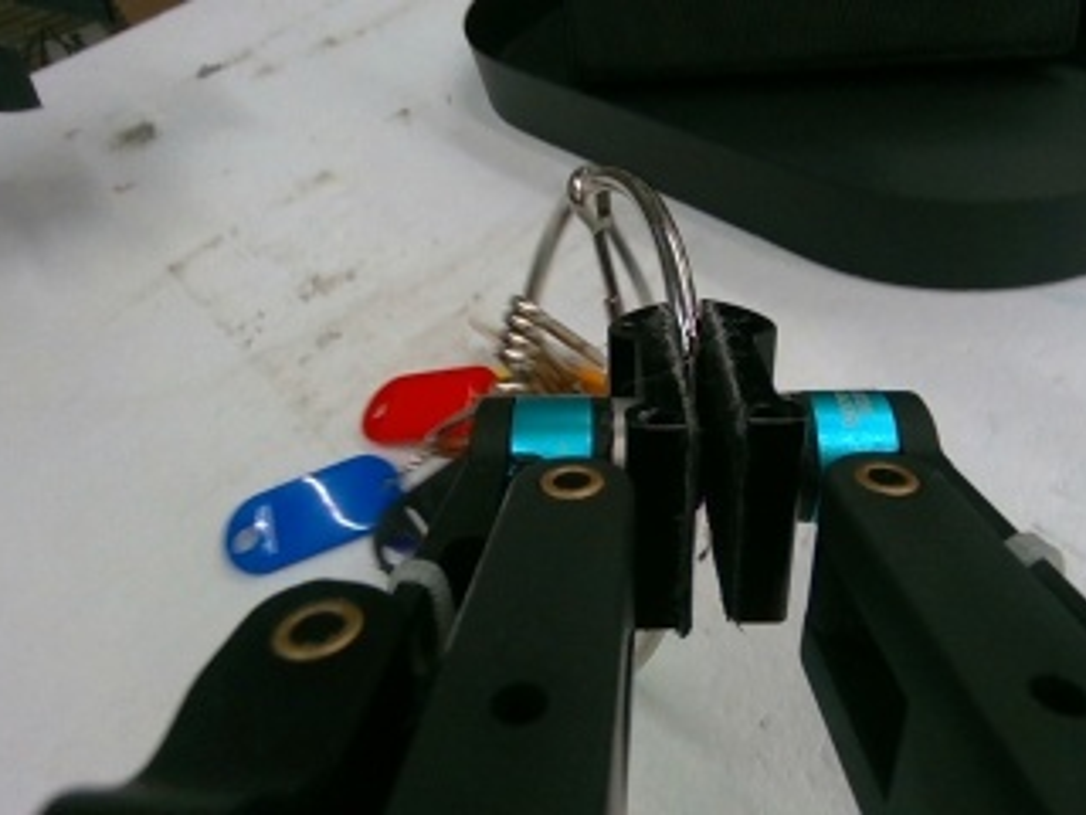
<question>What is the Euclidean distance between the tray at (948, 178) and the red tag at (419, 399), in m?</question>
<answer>0.18</answer>
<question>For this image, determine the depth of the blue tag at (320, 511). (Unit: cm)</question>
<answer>19</answer>
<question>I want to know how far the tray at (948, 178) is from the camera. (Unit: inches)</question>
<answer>9</answer>
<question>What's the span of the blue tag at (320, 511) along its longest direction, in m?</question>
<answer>0.05</answer>
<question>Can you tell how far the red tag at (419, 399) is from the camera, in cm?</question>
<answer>20</answer>
